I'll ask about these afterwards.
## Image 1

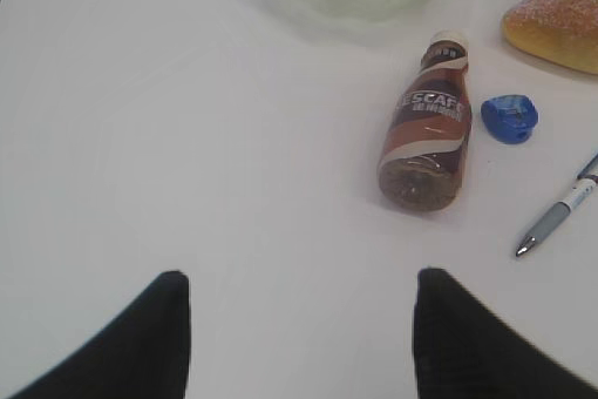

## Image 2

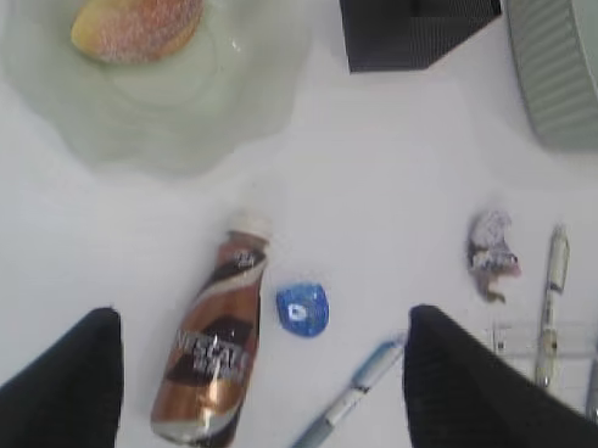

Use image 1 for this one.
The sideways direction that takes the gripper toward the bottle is right.
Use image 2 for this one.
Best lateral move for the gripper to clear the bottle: right.
